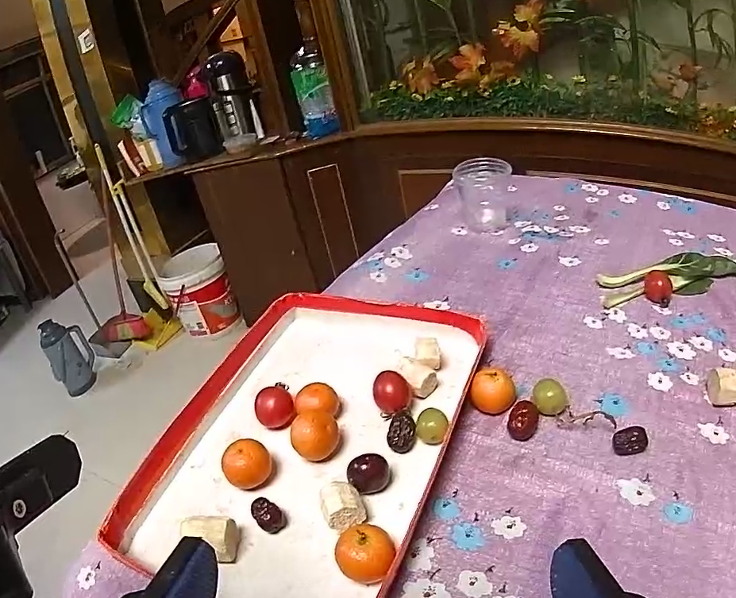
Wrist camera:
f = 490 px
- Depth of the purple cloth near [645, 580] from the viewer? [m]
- Around 0.213 meters
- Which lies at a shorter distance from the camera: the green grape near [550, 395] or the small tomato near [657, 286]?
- The green grape
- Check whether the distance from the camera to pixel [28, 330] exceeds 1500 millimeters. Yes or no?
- Yes
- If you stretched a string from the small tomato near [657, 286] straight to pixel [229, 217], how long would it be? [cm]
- Around 158.1 centimeters
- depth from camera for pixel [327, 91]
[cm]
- Around 151.4 centimeters
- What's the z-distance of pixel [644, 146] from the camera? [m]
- Around 1.171 meters
